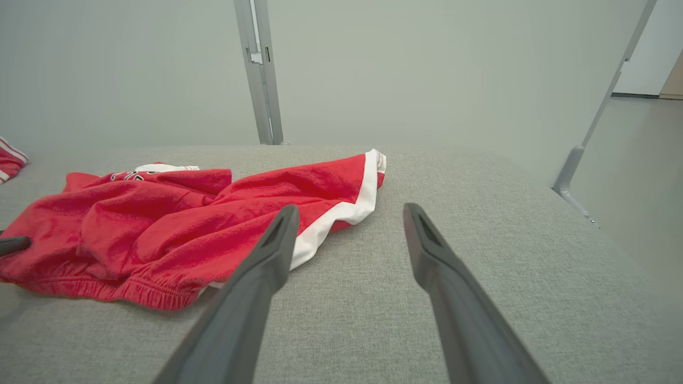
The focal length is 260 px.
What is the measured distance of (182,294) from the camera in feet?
0.620

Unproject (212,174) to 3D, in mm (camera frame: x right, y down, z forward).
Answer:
(-131, -17, 266)

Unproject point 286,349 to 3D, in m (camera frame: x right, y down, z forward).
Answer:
(-0.039, 0.112, 0.185)

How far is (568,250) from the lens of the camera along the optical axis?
266mm

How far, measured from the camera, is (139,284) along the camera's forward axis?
0.190 meters

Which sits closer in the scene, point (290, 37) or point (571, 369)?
point (571, 369)

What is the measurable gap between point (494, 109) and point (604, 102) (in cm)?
32.6

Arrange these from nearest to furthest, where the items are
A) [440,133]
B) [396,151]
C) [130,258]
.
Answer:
[130,258] < [396,151] < [440,133]

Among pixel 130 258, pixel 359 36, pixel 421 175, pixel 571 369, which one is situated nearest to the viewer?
pixel 571 369

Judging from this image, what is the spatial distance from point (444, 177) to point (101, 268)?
0.389m

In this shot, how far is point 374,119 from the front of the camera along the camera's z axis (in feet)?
2.561

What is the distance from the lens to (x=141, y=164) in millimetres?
404

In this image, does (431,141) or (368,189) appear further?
(431,141)

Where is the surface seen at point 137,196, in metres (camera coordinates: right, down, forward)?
(-0.175, 0.005, 0.222)

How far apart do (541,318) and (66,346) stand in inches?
14.19

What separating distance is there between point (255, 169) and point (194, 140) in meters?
0.547

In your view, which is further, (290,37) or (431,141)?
(431,141)

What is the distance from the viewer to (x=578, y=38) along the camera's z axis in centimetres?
65.7

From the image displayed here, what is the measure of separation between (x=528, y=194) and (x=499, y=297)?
199 millimetres

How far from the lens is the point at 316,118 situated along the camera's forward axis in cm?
78.0

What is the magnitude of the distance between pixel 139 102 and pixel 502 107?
3.436 ft

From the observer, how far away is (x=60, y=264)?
0.660 feet

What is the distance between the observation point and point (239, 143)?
811mm
